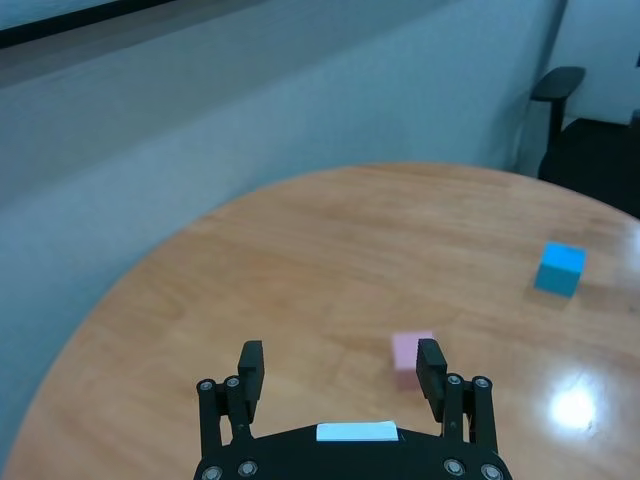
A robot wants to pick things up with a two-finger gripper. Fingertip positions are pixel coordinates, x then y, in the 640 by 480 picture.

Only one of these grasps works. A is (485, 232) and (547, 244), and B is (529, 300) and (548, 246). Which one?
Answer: B

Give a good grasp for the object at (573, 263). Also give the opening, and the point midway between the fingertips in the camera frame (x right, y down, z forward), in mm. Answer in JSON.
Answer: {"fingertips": [[524, 267], [591, 285]], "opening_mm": 52, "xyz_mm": [211, 28, 340]}

